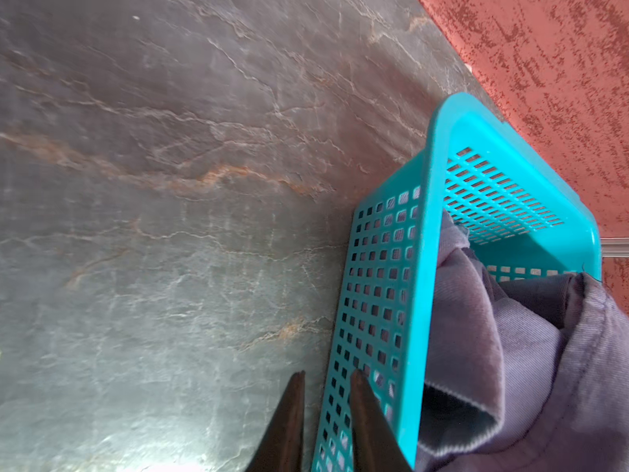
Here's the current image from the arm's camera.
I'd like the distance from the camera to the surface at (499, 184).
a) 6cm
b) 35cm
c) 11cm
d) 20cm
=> d)
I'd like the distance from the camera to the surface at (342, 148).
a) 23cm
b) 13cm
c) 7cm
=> a)
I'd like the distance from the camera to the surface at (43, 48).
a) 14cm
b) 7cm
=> a)
